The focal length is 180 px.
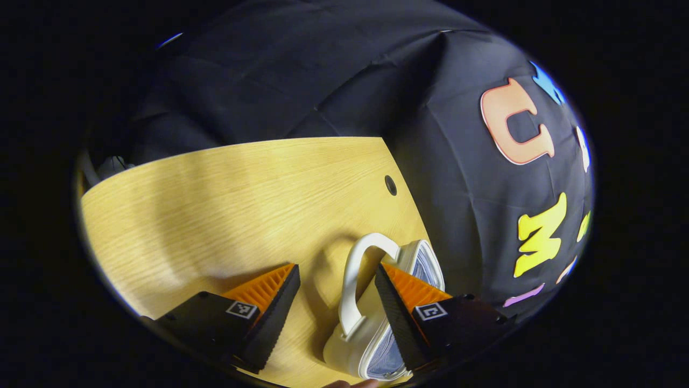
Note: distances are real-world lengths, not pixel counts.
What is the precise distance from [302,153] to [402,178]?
379mm

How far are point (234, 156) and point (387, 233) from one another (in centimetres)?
25.9

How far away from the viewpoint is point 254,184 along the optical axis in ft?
0.439

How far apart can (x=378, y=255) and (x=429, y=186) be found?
0.339 metres

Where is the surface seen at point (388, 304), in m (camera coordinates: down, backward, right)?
(0.080, -0.090, 0.030)

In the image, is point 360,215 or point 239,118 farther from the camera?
point 239,118

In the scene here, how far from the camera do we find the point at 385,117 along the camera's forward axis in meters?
0.456

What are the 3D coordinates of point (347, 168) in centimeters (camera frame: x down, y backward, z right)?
(-5.2, -26.4, 0.7)

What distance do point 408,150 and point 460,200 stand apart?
0.230m

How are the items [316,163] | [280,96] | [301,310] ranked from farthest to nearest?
[280,96] → [316,163] → [301,310]

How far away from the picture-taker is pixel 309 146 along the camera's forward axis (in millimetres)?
208

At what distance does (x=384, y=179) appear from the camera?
1.206 ft

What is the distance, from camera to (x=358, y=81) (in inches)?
16.12

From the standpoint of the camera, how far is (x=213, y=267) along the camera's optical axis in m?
0.082

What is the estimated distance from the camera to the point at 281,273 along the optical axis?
0.348 feet

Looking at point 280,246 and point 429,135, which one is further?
point 429,135

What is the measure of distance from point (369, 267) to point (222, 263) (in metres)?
0.173

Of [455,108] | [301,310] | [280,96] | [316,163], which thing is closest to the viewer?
[301,310]

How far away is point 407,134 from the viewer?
1.460 ft

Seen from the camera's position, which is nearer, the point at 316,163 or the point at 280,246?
the point at 280,246

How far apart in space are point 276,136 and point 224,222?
567 mm

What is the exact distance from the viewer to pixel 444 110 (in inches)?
14.01

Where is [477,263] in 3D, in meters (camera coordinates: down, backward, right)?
(0.269, -0.437, 0.484)
